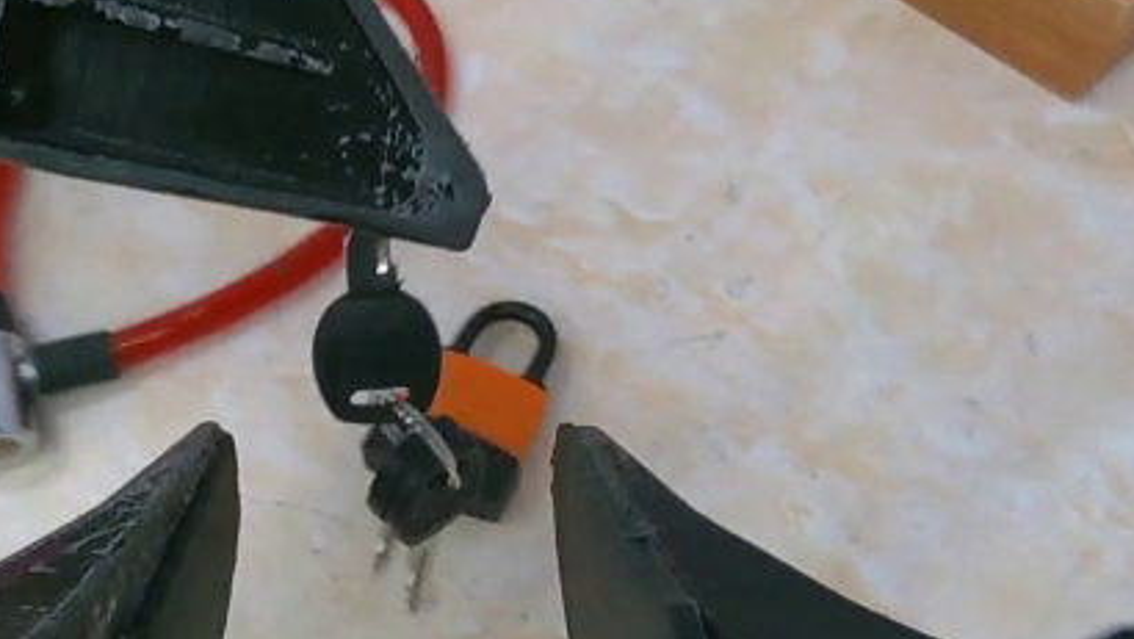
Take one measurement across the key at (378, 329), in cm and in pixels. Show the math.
Physical size ≈ 2.0 cm
Endpoints: (316, 329), (435, 329)
Size in pixels = 435 − 316 = 119 px
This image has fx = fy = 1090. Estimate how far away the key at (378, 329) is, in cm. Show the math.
Depth = focal length × physical size ÷ size in pixels = 1090 × 2.0 ÷ 119 = 18.3 cm
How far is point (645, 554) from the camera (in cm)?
9.7
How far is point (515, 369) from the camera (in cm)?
35.4
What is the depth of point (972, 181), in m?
0.374
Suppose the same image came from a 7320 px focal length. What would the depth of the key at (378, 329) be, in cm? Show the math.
Depth = focal length × physical size ÷ size in pixels = 7320 × 2.0 ÷ 119 = 123.0 cm
